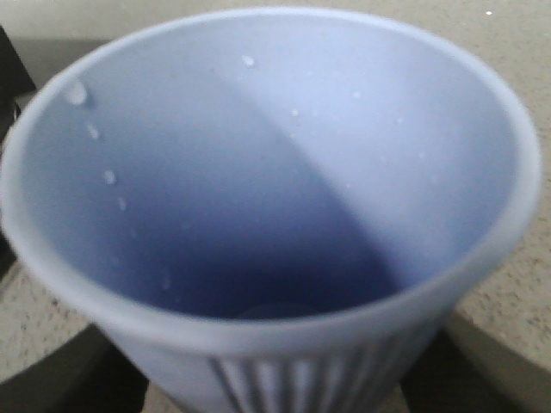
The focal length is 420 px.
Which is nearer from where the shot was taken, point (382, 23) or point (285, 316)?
point (382, 23)

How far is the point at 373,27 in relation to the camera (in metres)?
0.089

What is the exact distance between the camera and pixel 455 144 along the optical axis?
81 millimetres

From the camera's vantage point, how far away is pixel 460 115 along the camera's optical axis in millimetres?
78

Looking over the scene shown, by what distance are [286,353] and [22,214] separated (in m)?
0.043

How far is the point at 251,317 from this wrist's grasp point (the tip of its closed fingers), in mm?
45

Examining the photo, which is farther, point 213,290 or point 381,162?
point 213,290

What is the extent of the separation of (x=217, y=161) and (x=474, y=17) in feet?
1.083

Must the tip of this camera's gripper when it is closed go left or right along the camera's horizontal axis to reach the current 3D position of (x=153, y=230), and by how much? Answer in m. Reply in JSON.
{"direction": "left", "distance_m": 0.033}

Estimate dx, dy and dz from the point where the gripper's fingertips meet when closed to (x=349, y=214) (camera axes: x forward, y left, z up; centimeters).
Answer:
(0.6, -2.0, 2.7)

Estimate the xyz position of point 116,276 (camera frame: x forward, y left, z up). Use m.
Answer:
(0.094, 0.036, -0.018)

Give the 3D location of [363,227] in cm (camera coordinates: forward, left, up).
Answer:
(12.1, -2.4, -0.9)

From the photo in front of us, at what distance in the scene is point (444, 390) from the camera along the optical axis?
6.6cm

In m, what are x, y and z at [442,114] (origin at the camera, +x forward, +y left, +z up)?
(0.083, -0.032, 0.016)

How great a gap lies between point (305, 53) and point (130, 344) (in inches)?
2.88

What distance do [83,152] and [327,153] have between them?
0.200 ft

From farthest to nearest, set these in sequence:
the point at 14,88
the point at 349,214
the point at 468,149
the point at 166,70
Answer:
the point at 14,88 → the point at 349,214 → the point at 166,70 → the point at 468,149

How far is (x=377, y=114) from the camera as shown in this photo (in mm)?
99

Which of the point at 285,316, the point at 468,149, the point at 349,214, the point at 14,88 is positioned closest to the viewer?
the point at 468,149

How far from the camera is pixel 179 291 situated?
125 mm

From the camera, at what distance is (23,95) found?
307mm

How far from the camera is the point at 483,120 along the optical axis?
72mm

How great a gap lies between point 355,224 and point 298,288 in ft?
0.144

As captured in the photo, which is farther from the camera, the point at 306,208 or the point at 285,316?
the point at 285,316

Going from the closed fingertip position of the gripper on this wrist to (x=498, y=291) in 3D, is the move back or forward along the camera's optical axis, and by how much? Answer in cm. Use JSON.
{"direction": "forward", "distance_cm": 6.4}

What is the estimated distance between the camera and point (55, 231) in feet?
0.232

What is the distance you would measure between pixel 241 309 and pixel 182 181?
0.218ft
